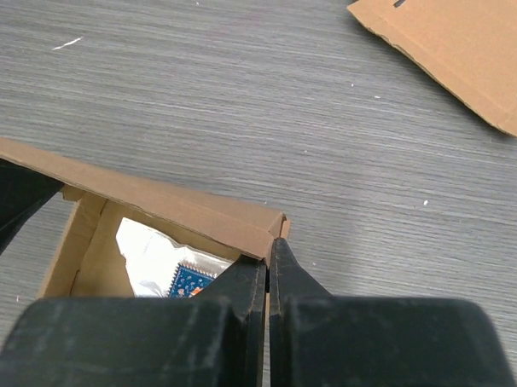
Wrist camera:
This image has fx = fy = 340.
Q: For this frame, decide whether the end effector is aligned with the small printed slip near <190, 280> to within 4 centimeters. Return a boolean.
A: False
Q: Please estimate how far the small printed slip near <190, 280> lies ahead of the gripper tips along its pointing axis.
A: 1.1 centimeters.
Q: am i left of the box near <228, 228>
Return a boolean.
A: False
